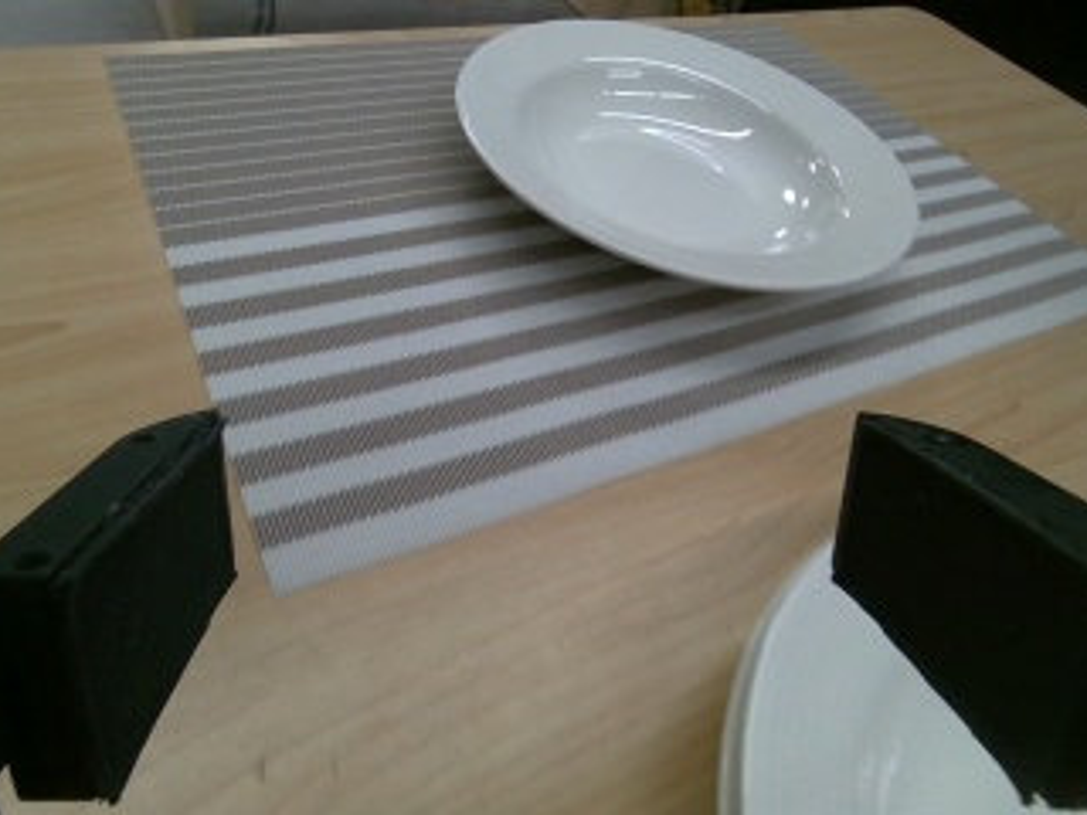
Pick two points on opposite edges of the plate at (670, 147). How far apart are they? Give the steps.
True size ≈ 20.5 cm
Opposite edges: (459, 75), (913, 237)
Size in pixels = sqrt((913 - 459)^2 + (237 - 75)^2) = 482 px
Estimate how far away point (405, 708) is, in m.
0.188
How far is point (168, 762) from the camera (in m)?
0.171
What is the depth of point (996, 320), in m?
0.341
